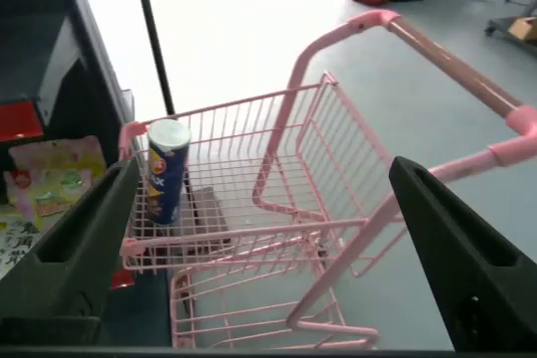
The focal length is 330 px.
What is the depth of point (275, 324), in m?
1.067
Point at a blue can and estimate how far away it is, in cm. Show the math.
Position in the image: (166, 171)
Opposite edges: (150, 172), (184, 172)
Size in the image = 184 - 150 = 34 px
True size ≈ 5.5 cm
Depth = focal length * true size / size in the image = 330 * 5.5 / 34 = 53.4 cm
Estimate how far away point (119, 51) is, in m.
2.351
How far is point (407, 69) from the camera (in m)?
2.327
